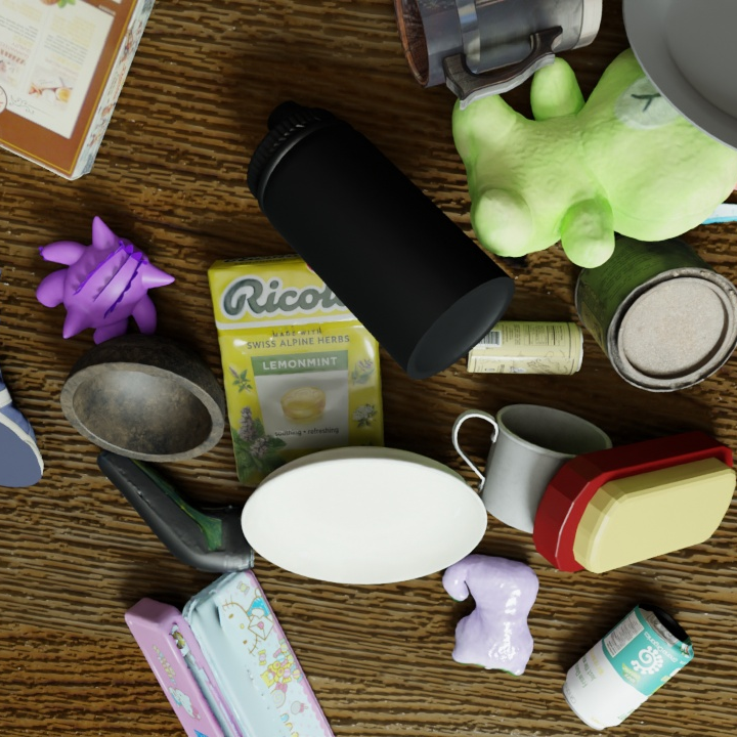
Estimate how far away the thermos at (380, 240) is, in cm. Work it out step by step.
Edges: (268, 117), (489, 331)
Actual size across the view ≈ 20.1 cm
Size in pixels = √((489 - 268)² + (331 - 117)²) = 308 px
Focal length ≈ 940 px
Depth = focal length · actual size / size in pixels = 940 · 20.1 / 308 = 61.3 cm
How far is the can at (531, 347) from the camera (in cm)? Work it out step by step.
Edges: (468, 352), (583, 354)
Actual size across the view ≈ 8.4 cm
Size in pixels = √((583 - 468)² + (354 - 352)²) = 115 px
Depth = focal length · actual size / size in pixels = 940 · 8.4 / 115 = 68.7 cm
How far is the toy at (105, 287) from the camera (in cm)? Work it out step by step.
Edges: (41, 280), (174, 280)
Actual size across the view ≈ 9.8 cm
Size in pixels = 174 - 41 = 133 px
Depth = focal length · actual size / size in pixels = 940 · 9.8 / 133 = 69.3 cm
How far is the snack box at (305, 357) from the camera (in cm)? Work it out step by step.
Edges: (221, 260), (253, 487)
Actual size across the view ≈ 17.2 cm
Size in pixels = √((253 - 221)² + (487 - 260)²) = 229 px
Depth = focal length · actual size / size in pixels = 940 · 17.2 / 229 = 70.6 cm
